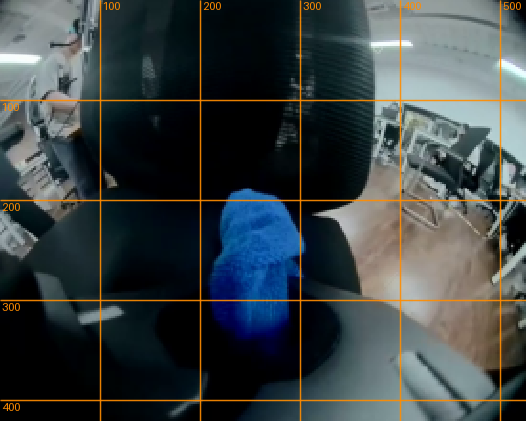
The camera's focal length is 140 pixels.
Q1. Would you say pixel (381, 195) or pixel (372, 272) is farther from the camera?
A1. pixel (381, 195)

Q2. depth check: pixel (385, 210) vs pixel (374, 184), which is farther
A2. pixel (374, 184)

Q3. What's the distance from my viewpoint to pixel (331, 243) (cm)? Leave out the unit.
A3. 15.5

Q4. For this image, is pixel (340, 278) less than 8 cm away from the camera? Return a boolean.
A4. False

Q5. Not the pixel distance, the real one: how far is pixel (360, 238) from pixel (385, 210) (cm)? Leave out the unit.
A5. 54.1

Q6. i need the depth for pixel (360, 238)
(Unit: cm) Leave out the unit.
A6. 82.7

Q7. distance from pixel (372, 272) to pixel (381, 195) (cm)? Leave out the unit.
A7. 99.5

